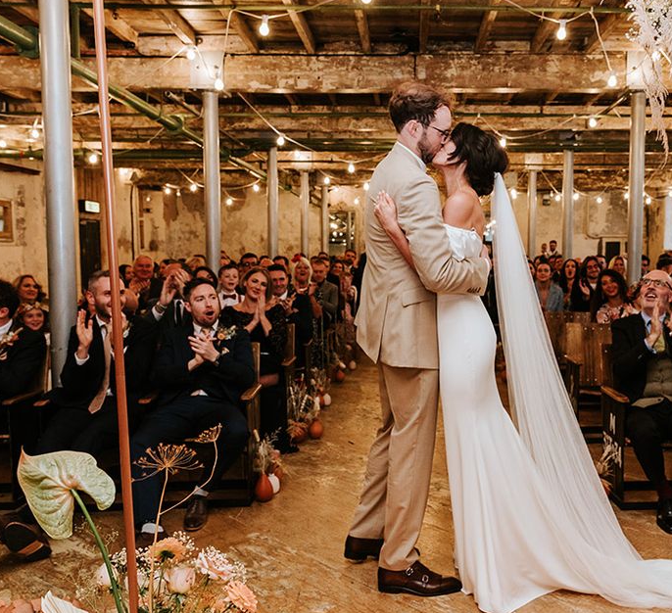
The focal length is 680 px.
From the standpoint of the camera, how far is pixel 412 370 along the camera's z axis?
2618 mm

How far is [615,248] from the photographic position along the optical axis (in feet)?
70.9

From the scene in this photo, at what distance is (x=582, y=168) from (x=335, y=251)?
7824 mm

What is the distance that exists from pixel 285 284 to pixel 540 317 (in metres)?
3.57

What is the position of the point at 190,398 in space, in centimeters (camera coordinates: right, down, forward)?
(-79, 50, 366)

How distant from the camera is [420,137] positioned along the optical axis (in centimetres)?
261

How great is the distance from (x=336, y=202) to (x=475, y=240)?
18.3 meters

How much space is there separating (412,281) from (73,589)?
1.83 m

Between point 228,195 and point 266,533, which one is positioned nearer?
point 266,533

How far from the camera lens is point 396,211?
8.28 ft

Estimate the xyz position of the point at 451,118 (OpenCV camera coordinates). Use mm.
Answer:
(452, -737, 2663)

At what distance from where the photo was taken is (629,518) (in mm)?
3424

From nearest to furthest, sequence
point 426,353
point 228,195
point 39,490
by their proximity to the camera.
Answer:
point 39,490 → point 426,353 → point 228,195

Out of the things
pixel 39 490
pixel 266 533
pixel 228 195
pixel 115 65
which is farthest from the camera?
pixel 228 195

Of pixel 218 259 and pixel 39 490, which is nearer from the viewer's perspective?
pixel 39 490

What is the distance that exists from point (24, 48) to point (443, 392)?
3.80 m

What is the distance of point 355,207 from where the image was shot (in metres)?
20.8

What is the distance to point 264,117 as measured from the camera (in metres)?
8.99

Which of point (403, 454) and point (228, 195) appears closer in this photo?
point (403, 454)

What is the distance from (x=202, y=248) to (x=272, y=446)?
15456mm

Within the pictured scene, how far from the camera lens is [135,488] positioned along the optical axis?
3.16 m

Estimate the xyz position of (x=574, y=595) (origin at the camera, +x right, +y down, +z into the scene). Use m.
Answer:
(0.92, 1.11, 2.63)

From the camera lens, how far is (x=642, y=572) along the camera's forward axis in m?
2.65
